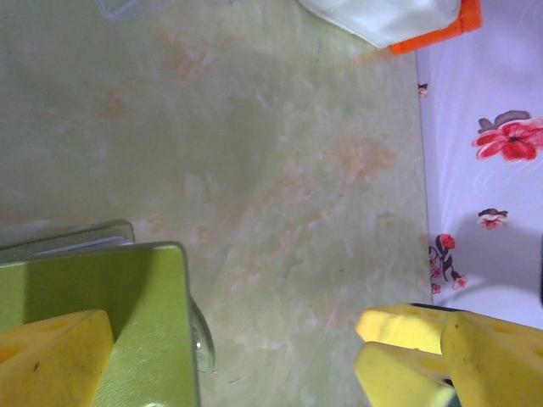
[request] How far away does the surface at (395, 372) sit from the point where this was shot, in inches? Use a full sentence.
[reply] The distance between the lens and the surface at (395, 372) is 5.2 in.
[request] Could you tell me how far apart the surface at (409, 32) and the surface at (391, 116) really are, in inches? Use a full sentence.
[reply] The surface at (391, 116) lies at a distance from the surface at (409, 32) of about 4.4 in.
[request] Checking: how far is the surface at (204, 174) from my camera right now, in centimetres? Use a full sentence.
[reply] In this image, the depth of the surface at (204, 174) is roughly 18.9 cm.
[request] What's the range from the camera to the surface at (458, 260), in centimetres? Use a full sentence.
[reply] The depth of the surface at (458, 260) is 60.7 cm.
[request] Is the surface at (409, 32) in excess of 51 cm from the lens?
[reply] No
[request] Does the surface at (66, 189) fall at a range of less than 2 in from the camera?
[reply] No
